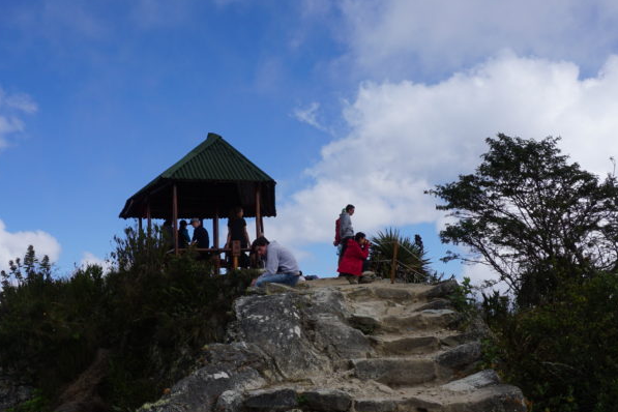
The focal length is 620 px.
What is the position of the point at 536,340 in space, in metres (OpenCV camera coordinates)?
(2.56, 1.51, 6.94)

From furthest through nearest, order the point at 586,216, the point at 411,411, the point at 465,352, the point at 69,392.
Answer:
the point at 586,216 → the point at 69,392 → the point at 465,352 → the point at 411,411

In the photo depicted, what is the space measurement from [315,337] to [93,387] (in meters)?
2.97

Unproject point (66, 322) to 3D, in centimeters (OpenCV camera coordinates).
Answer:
(-367, 177, 936)

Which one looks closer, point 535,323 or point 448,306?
point 535,323

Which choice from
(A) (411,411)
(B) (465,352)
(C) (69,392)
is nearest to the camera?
(A) (411,411)

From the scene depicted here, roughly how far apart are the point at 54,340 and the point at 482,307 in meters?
6.37

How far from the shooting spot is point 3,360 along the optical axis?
10.3m

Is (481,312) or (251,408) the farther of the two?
(481,312)

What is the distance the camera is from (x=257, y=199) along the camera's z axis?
15638 millimetres

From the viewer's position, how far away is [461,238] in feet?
65.7

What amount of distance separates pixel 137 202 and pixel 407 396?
12.2m

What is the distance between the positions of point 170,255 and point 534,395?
556 centimetres

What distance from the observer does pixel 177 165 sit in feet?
50.7

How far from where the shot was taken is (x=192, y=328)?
785 cm

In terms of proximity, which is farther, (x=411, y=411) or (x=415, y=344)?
(x=415, y=344)

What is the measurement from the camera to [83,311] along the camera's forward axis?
9.46 meters

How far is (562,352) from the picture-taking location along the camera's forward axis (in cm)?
652

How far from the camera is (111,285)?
9.46 meters

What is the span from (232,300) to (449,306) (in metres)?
2.94

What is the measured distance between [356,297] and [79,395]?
164 inches

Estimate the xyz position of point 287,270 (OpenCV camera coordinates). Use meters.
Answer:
(-0.34, 1.02, 9.67)

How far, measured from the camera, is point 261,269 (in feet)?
34.6
